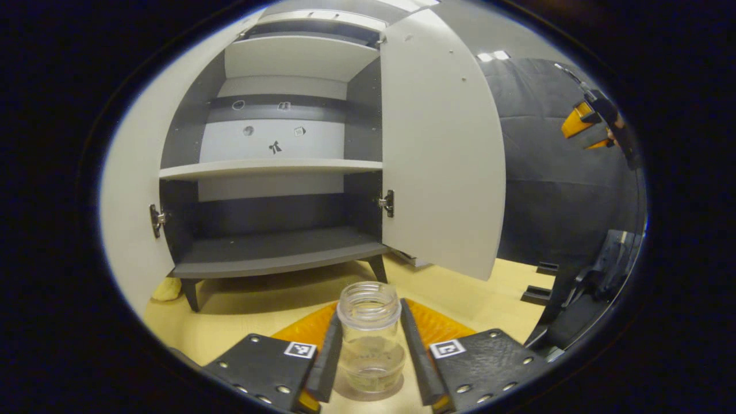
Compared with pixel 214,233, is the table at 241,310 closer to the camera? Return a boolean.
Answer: true
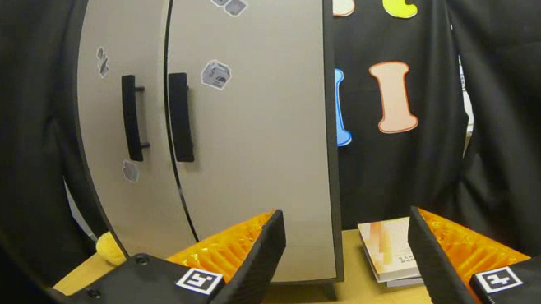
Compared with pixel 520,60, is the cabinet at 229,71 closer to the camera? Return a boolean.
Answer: true
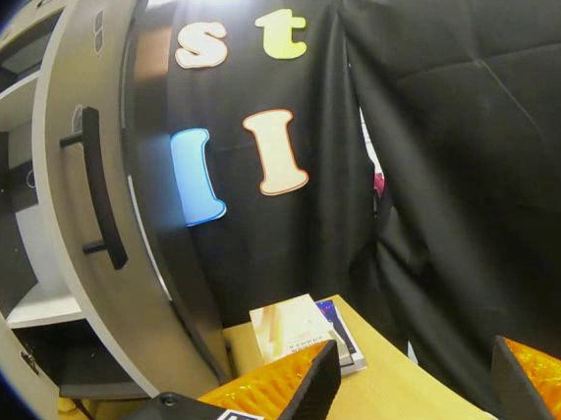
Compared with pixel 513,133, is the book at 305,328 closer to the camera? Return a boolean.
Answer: false
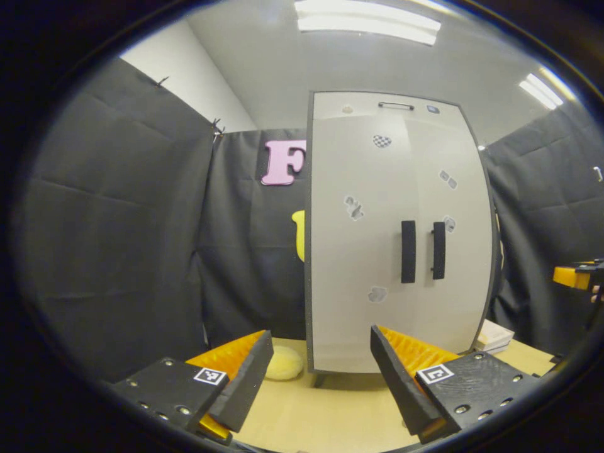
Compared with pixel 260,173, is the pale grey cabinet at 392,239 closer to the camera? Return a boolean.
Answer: true
